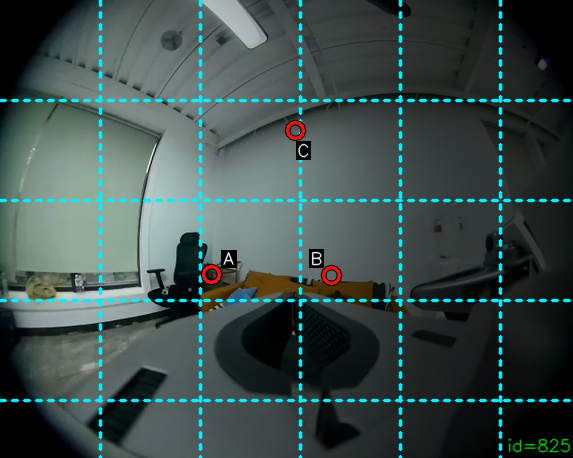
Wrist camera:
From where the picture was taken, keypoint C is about 1.5 m away.
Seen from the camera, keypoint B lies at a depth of 1.2 m.
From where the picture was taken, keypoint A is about 1.9 m away.
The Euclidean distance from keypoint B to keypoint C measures 1.8 m.
